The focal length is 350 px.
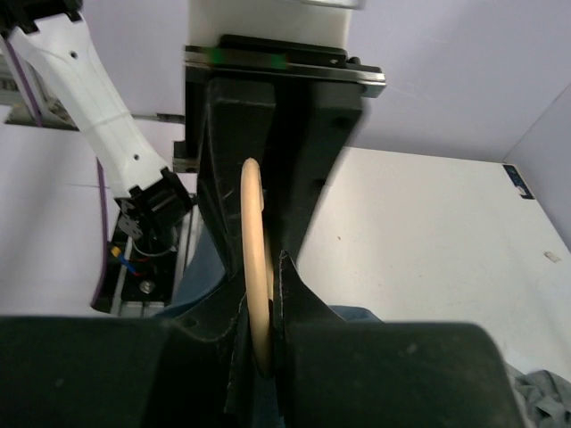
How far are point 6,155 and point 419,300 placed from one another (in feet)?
2.470

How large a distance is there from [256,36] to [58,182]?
1.965ft

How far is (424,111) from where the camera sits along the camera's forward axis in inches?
29.93

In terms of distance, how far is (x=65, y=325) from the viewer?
0.033m

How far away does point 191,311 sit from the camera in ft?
0.276

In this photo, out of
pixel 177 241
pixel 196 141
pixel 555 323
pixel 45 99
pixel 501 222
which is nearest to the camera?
pixel 196 141

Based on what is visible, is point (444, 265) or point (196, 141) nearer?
point (196, 141)

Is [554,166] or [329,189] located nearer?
[329,189]

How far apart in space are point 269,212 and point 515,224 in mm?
742

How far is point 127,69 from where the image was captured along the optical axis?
64.2 centimetres

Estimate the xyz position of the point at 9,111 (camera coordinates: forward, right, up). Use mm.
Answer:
(670, -536, 210)

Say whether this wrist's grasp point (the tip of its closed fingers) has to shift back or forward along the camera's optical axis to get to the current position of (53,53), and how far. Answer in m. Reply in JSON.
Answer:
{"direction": "forward", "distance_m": 0.193}

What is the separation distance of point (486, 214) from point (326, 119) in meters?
0.725

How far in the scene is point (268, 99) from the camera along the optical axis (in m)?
0.120

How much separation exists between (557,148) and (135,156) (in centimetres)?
83.8

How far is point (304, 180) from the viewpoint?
0.150m

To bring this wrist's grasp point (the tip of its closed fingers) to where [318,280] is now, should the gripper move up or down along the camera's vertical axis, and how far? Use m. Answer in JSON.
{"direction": "down", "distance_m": 0.082}

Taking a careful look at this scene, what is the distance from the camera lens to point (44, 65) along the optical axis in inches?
13.62

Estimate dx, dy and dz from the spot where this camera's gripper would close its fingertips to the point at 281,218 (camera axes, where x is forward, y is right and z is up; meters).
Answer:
(0.012, 0.004, 0.017)

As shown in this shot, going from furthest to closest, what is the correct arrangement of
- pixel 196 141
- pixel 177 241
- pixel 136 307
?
pixel 177 241 > pixel 136 307 > pixel 196 141

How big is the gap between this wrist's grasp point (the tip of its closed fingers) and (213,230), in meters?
0.045

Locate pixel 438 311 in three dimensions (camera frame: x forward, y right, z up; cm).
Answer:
(56.6, 24.9, -15.0)

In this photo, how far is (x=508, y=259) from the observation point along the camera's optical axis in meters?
0.663

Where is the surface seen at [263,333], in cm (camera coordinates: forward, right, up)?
(8.9, -0.6, -2.9)

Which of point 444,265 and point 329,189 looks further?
point 329,189

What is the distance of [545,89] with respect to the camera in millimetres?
728

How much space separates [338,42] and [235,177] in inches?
2.60
